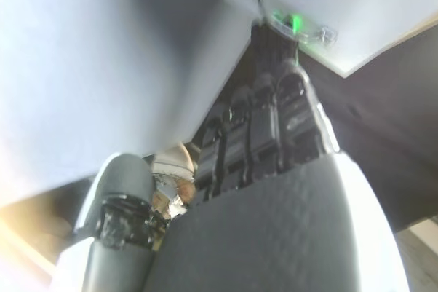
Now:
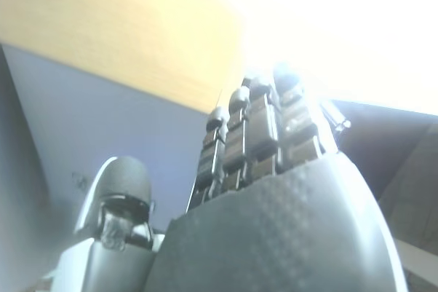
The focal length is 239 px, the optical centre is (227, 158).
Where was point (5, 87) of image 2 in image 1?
out of view
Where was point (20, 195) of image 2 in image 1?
[132, 55]
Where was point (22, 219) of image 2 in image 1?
[128, 88]
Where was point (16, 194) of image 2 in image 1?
[129, 51]
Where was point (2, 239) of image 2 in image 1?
[106, 102]
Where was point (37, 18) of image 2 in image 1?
out of view
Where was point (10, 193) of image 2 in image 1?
[124, 47]
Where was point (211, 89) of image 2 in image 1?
out of view
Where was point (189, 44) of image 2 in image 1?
out of view
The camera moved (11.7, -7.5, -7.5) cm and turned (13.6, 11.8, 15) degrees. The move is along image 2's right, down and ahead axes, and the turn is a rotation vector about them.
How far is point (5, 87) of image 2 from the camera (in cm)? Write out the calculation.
In image 1: out of view, so can't triangulate
Estimated depth ≈ 28.0 cm
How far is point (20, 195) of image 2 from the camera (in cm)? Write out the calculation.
In image 1: (132, 55)
Lens distortion: small
Corrected for the turn = (132, 55) rotated by (-13.6, -11.8, -15) degrees = (59, 144)
Shift in y = 144 - 195 = -51 px
Pixels from centre = 144 - 158 = -14 px
Depth = (focal length × move down - pixels from centre × move ahead) / shift = (239 × (-7.5) - (-14) × (-7.5)) / (-51) = (-1792.5 - 105) / (-51) = -1897.5 / (-51) = 37.2 cm
